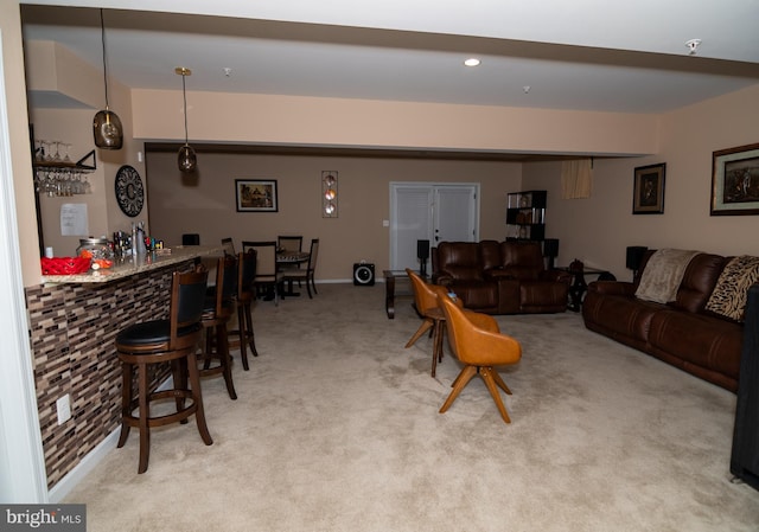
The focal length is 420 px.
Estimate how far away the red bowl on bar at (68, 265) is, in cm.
206.2
